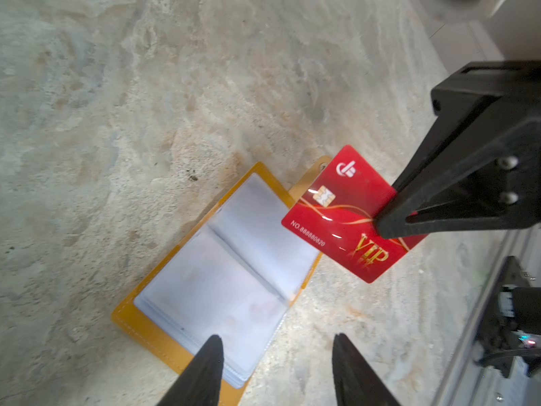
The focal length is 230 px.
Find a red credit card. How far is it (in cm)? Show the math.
Location: (340, 210)
Opposite edges: (327, 255), (390, 185)
Span in the image = sqrt((390 - 327)**2 + (255 - 185)**2) = 94 px
Physical span ~ 5.4 cm
Distance = focal length * physical span / span in the image = 230 * 5.4 / 94 = 13.2 cm
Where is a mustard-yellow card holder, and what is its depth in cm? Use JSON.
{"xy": [128, 319], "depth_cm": 14.5}
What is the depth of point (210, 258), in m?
0.17
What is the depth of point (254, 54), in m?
0.25
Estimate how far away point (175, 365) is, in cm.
15.3
